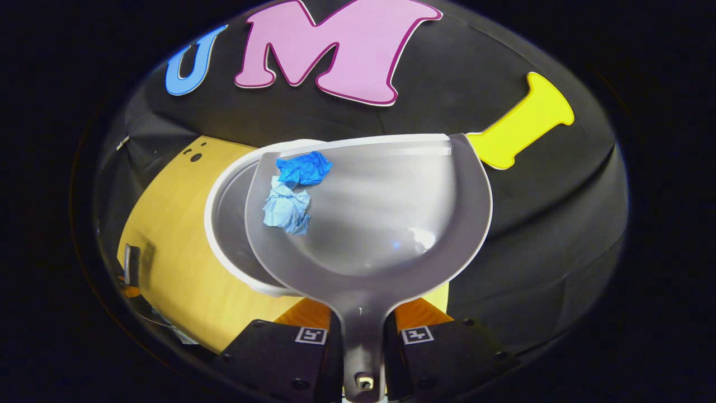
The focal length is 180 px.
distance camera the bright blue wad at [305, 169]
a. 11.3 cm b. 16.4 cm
b. 16.4 cm
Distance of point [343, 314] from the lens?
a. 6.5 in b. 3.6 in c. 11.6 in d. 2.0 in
b. 3.6 in
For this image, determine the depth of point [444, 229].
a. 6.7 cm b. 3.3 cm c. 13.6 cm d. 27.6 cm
c. 13.6 cm
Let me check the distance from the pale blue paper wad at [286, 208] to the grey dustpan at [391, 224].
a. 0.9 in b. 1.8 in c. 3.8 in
c. 3.8 in
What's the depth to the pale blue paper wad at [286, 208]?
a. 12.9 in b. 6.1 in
b. 6.1 in
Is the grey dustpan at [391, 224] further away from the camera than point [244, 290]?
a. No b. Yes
a. No
